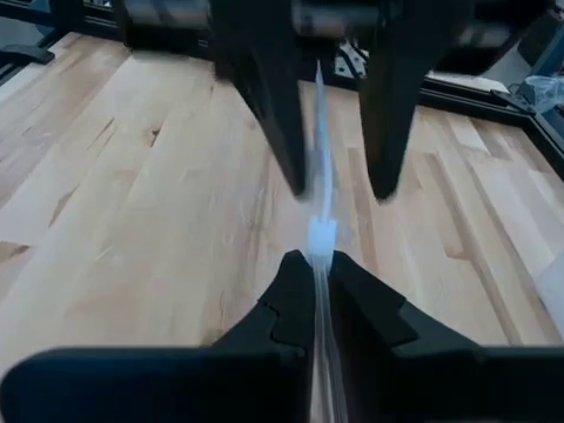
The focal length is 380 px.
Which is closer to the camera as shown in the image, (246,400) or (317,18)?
(246,400)

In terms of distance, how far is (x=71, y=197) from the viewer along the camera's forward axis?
0.329 m

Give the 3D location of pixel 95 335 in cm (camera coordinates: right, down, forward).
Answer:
(-12.3, 8.2, 24.9)

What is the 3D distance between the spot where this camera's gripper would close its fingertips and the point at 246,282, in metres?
0.202

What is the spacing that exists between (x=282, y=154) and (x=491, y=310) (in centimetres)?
28.8

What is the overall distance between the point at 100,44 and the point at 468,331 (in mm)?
583

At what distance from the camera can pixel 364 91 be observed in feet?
0.568

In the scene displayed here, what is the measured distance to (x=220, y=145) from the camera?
0.428m

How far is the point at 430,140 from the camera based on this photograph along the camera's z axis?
53.3 centimetres

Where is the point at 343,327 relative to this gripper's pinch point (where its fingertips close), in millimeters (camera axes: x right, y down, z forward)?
(4, 8, -24)

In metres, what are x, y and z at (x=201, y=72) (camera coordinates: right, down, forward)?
(-0.115, -0.198, 0.540)

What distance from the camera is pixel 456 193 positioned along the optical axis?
0.453m

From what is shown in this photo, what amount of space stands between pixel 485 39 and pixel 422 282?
0.220 metres

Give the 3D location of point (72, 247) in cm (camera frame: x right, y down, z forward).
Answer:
(-16.3, 2.8, 29.4)

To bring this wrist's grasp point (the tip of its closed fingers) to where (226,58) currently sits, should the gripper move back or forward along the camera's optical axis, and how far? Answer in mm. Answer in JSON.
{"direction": "forward", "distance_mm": 48}

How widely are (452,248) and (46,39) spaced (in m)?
0.584

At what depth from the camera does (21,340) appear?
23.8 centimetres

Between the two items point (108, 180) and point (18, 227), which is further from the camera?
point (108, 180)

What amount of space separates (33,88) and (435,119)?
0.543 meters

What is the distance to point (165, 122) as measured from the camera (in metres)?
0.437

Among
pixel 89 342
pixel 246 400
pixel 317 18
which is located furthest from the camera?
pixel 89 342

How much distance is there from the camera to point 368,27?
0.168 metres

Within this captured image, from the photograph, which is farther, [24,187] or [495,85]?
[495,85]

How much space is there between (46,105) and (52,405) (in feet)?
1.540

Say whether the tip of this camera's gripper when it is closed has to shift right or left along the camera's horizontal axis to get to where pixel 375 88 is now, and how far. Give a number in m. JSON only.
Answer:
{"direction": "right", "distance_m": 0.029}

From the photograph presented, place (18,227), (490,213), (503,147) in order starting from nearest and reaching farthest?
1. (18,227)
2. (490,213)
3. (503,147)

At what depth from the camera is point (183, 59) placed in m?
0.558
